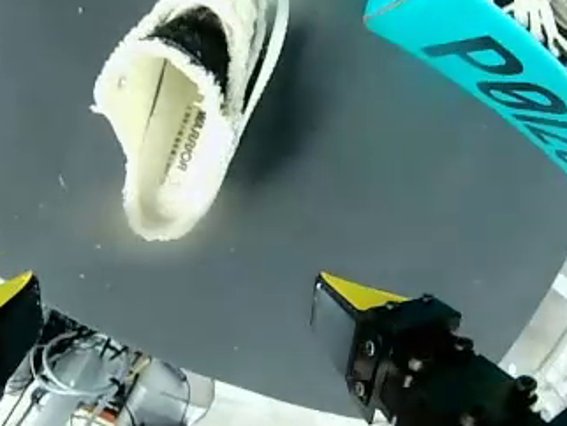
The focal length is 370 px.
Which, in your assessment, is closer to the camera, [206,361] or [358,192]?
[358,192]

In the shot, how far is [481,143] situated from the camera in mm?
337

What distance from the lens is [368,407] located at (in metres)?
0.085

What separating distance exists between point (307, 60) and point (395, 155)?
0.382ft

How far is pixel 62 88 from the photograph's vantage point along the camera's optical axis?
0.910 ft

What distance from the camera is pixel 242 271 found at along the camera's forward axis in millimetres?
349

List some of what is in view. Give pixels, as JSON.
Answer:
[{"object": "shoebox", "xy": [532, 41]}, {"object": "shoe", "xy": [191, 88]}]

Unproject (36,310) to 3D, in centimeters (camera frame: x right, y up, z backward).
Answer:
(-7.1, -3.3, -9.1)

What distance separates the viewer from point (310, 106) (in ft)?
1.010

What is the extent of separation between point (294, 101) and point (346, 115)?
0.154 ft

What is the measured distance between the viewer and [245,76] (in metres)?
0.208

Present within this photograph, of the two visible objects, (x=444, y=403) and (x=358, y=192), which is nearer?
(x=444, y=403)

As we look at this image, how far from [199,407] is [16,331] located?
3.431ft

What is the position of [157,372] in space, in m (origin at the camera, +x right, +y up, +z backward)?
(-0.343, -0.492, -1.005)

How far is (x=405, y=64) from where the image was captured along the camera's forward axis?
0.305 metres

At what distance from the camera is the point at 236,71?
0.204 meters

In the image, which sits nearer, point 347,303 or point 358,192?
point 347,303

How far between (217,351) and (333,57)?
0.312m
